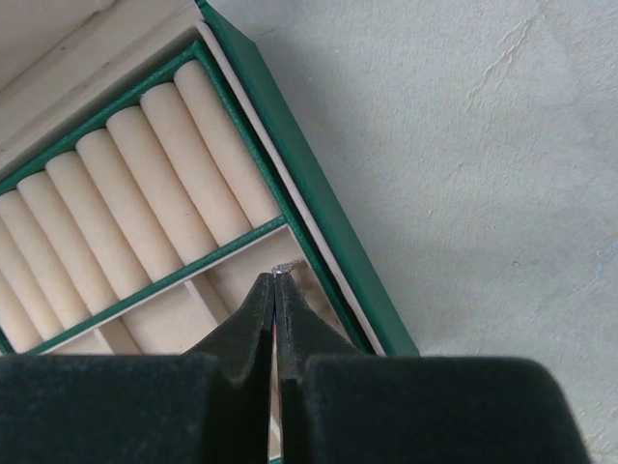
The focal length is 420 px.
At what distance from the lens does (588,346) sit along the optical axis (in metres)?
0.199

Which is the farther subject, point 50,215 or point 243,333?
point 50,215

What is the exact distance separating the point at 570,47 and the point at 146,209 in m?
0.181

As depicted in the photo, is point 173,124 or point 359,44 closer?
point 173,124

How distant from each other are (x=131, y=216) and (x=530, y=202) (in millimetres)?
169

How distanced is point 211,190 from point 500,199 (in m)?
0.126

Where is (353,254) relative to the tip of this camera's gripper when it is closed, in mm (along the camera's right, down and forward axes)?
(30, -9, 19)

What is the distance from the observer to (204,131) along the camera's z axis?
14.7 centimetres

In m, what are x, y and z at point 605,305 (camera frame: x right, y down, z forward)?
(0.132, 0.033, 0.194)

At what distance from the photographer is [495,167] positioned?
0.189 meters

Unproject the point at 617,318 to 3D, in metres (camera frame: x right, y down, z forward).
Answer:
(0.137, 0.039, 0.194)

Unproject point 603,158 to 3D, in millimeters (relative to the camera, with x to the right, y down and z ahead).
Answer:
(122, -31, 182)

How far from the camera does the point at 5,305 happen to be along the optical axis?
0.573 ft

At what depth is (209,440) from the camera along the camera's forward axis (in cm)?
3.4

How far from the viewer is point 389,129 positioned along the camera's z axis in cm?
19.2

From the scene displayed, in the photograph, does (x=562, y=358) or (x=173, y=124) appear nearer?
(x=173, y=124)

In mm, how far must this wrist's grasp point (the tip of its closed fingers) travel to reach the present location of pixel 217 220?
31

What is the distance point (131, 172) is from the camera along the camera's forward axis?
156mm

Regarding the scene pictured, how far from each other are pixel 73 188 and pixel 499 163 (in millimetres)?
179

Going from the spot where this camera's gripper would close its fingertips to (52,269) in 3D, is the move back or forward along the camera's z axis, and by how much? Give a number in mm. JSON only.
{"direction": "forward", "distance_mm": 19}

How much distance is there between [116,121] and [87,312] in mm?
81

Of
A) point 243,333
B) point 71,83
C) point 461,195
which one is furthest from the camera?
point 461,195

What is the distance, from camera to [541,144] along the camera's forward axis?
0.185 meters

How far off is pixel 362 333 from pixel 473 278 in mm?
76

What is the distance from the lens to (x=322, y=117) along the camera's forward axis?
195 mm

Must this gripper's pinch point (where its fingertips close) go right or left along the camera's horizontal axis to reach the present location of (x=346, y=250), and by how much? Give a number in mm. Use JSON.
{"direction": "right", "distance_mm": 26}

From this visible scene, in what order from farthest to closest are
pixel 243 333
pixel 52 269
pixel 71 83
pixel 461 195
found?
pixel 461 195 → pixel 52 269 → pixel 71 83 → pixel 243 333
